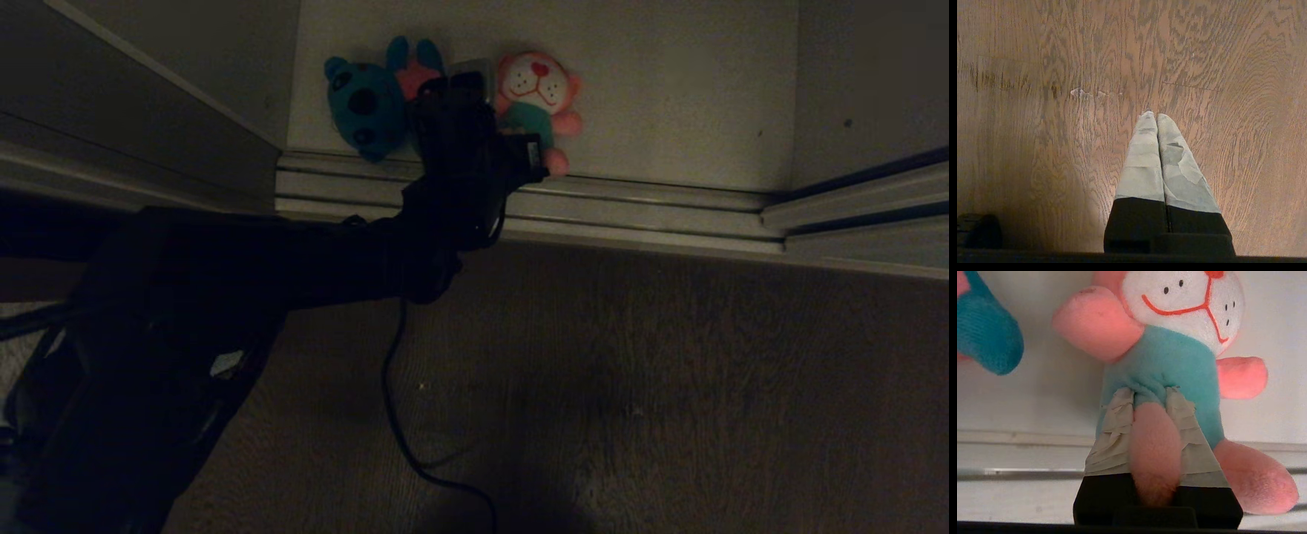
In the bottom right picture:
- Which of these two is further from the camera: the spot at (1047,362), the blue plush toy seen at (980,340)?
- the spot at (1047,362)
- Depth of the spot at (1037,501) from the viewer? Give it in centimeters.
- roughly 18.7 cm
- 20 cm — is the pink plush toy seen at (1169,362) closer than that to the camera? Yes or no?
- yes
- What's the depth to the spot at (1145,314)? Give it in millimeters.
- roughly 131 mm
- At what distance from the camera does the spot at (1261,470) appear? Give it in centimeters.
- roughly 11.7 cm
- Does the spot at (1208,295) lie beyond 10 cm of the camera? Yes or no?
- yes
